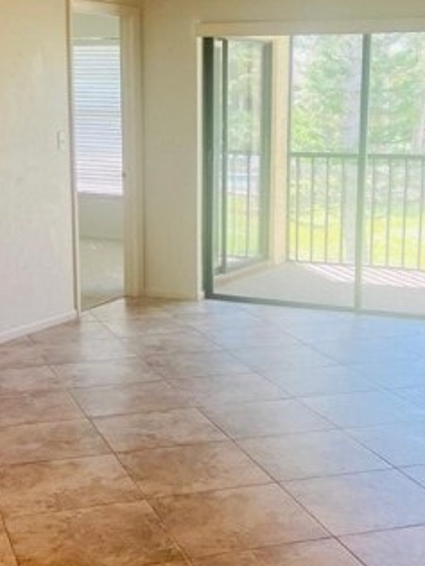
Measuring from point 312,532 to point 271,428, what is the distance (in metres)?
1.05

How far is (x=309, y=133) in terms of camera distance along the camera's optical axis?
24.5 feet

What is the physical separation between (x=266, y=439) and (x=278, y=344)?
5.38 ft

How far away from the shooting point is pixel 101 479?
364 centimetres

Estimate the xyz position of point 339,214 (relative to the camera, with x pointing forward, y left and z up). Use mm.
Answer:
(7639, -1054, 568)

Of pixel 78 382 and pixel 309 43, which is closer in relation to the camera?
pixel 78 382

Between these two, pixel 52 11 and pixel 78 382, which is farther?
pixel 52 11

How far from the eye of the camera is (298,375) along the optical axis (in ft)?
16.6

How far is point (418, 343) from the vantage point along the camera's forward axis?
575cm

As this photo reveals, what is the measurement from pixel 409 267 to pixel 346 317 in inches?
48.5

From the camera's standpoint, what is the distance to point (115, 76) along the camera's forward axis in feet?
29.0

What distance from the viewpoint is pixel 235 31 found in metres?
6.44

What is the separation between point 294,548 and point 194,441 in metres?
1.06

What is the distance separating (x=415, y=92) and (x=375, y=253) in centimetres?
141

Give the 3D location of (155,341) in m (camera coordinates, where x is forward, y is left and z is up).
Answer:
(5.74, 0.36, -0.36)

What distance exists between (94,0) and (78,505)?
3877 mm

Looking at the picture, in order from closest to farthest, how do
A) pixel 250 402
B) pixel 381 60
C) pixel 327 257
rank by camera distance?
pixel 250 402 < pixel 381 60 < pixel 327 257

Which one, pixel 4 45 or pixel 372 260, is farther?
pixel 372 260

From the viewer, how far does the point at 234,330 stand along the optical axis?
6.03 meters

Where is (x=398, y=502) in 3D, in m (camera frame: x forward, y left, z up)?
(3.44, -0.70, -0.83)

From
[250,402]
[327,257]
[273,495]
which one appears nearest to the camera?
[273,495]

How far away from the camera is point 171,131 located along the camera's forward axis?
22.3 ft

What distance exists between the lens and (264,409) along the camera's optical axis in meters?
4.48
